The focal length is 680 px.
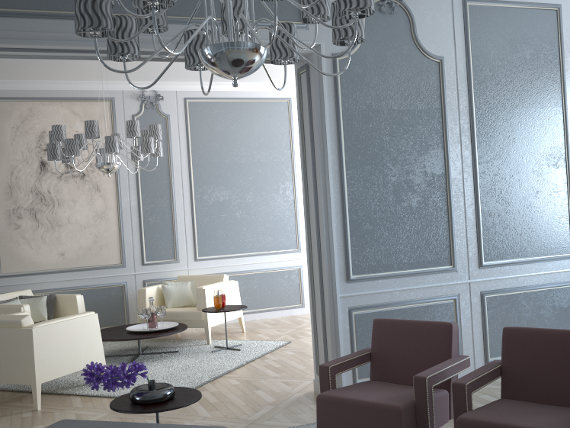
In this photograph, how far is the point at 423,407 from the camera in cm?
287

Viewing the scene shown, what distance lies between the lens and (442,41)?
14.9 feet

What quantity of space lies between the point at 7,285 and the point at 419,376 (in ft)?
17.4

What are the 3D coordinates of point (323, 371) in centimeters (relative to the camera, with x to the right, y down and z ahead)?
(18, 75, 320)

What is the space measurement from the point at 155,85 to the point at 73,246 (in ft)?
6.43

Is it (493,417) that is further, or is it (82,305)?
(82,305)

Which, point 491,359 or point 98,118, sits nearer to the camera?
point 491,359

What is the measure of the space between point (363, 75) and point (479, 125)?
3.04 ft

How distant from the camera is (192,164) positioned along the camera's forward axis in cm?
764

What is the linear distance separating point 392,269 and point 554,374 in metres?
1.63

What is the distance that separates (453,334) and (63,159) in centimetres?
405

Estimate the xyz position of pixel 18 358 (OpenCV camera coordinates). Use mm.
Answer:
(-1805, 976, 4577)

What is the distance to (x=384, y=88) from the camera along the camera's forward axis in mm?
4384

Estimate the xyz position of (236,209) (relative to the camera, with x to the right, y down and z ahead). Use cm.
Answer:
(-56, -5, 780)

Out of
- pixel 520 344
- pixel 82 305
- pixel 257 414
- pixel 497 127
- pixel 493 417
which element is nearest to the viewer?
pixel 493 417

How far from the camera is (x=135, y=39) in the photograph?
2.42 metres

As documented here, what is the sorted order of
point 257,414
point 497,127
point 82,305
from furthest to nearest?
point 82,305, point 497,127, point 257,414

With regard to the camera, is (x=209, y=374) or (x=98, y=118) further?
(x=98, y=118)

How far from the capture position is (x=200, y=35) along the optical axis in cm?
262

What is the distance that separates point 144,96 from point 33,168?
1.41m

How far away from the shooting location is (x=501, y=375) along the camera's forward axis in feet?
9.78

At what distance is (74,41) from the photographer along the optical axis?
3724mm

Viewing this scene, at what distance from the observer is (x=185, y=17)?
3931 mm
